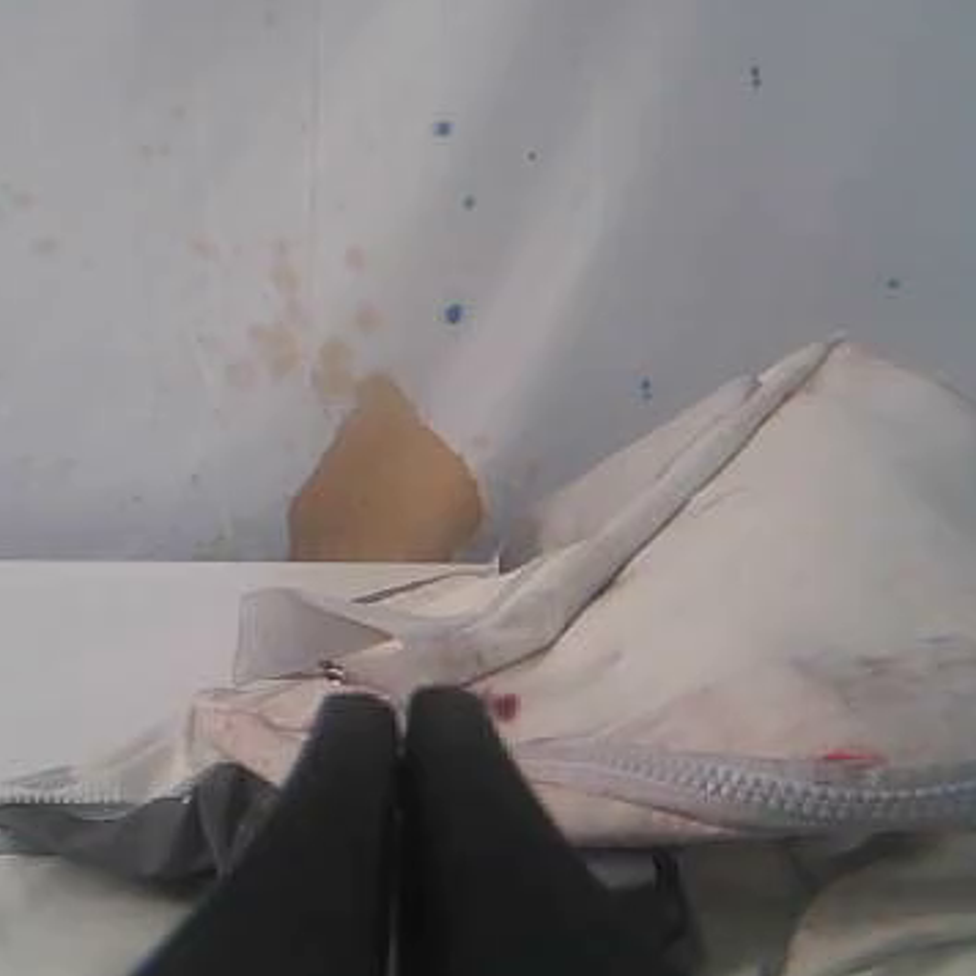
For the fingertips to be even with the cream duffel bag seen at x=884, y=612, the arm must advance 22.8 centimetres.
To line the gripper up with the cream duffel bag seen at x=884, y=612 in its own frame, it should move 13.5 centimetres right and 11.0 centimetres down.
